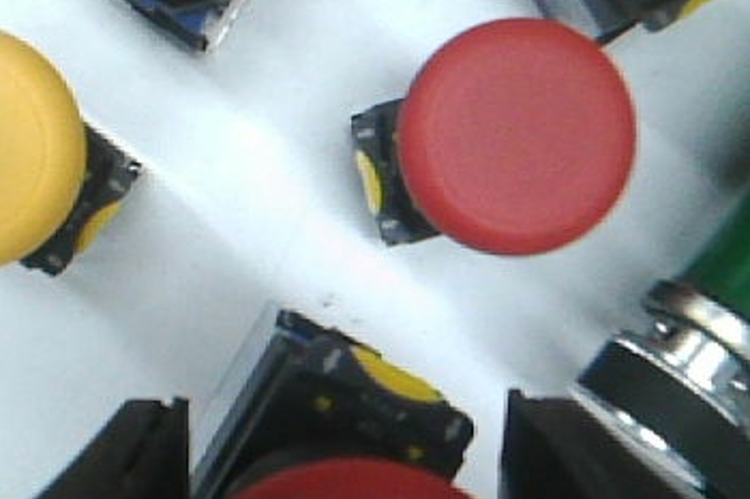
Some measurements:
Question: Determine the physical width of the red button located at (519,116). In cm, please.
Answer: 3.8 cm

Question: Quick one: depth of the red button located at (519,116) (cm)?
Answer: 16.5 cm

